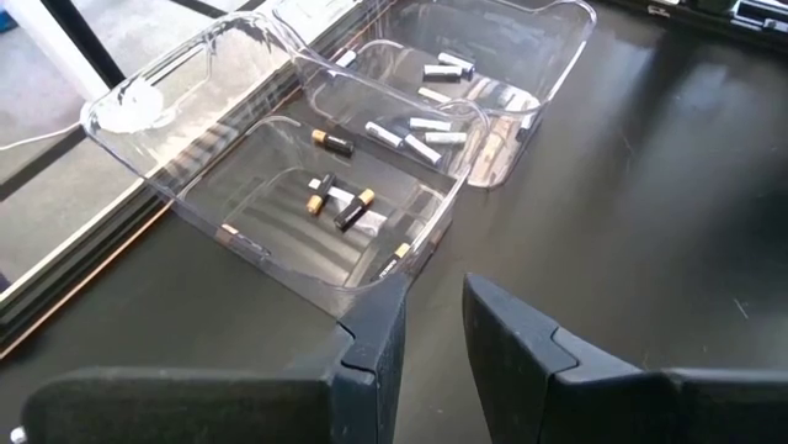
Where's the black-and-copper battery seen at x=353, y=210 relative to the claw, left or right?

The answer is left.

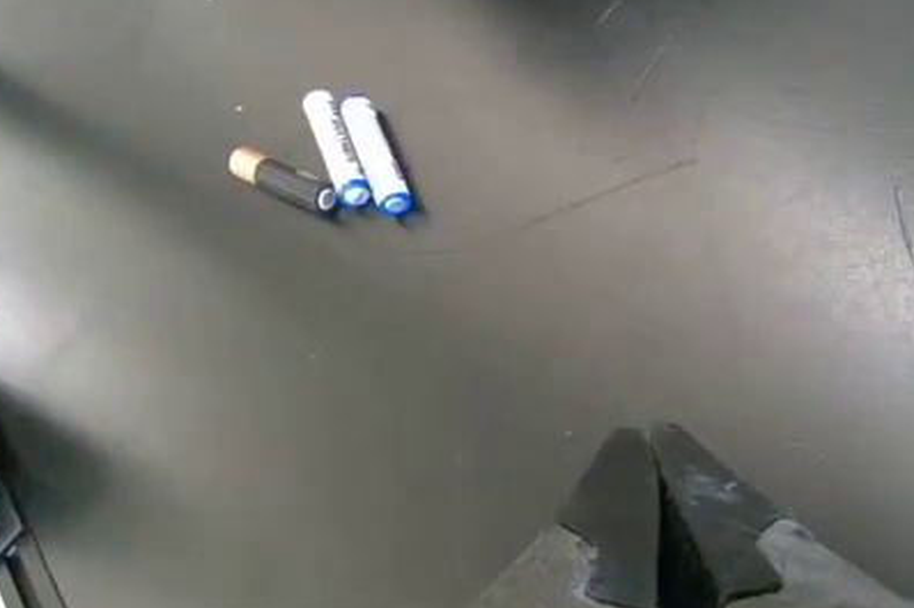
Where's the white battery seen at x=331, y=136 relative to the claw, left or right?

The answer is left.

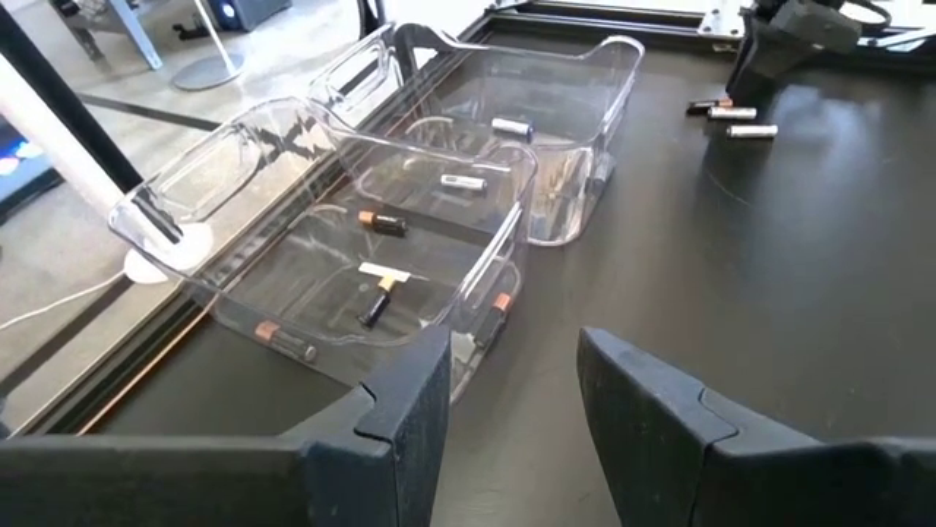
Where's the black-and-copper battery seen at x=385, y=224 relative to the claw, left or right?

The answer is left.

